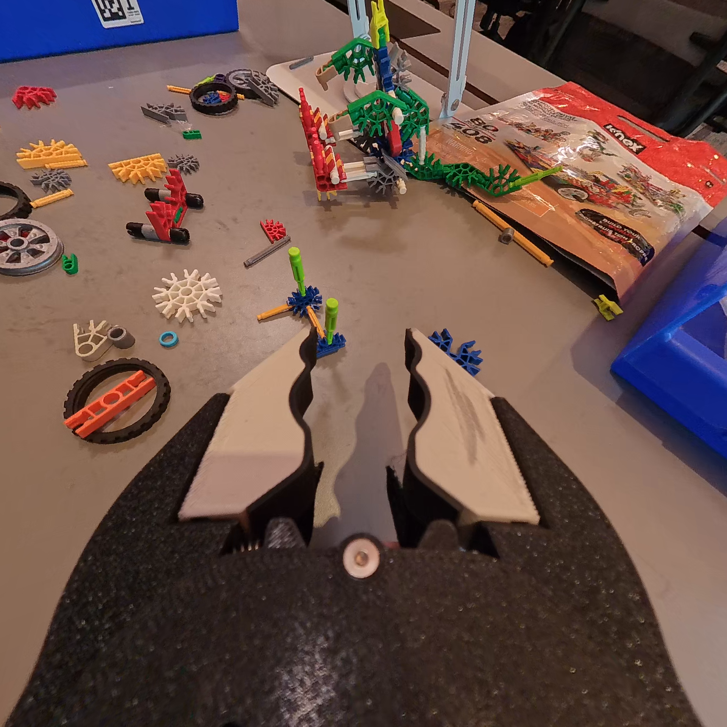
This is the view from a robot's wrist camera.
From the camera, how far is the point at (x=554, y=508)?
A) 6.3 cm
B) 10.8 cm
A)
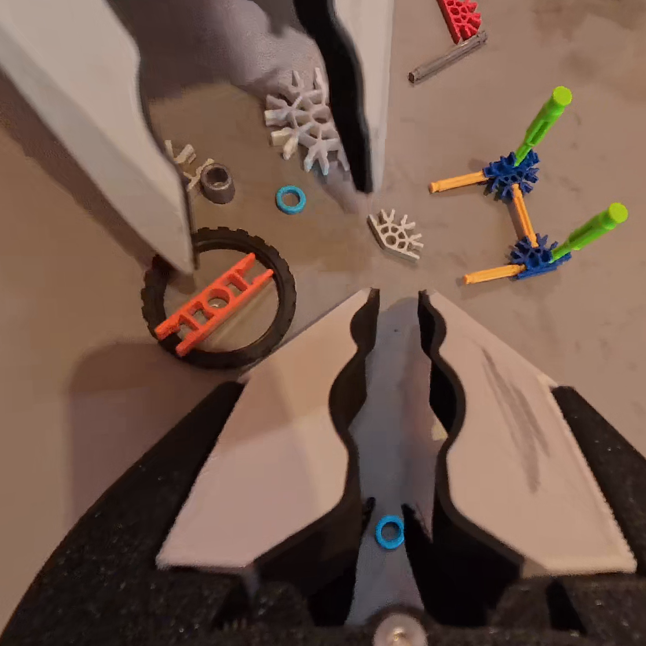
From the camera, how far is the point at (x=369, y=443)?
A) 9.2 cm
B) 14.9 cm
B)
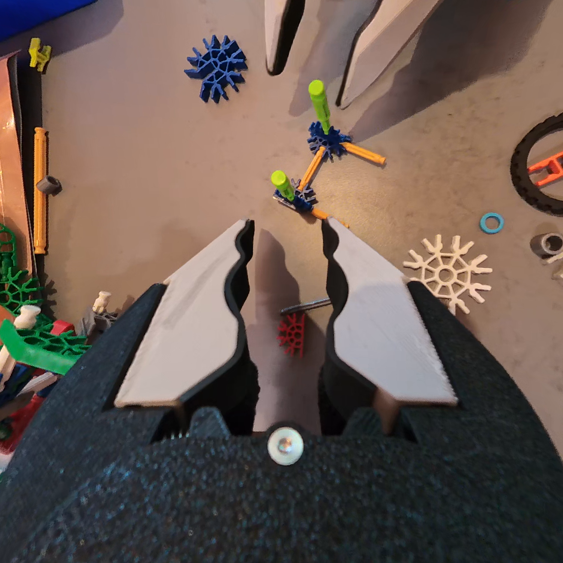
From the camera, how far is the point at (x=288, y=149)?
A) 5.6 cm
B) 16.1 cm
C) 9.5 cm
B)
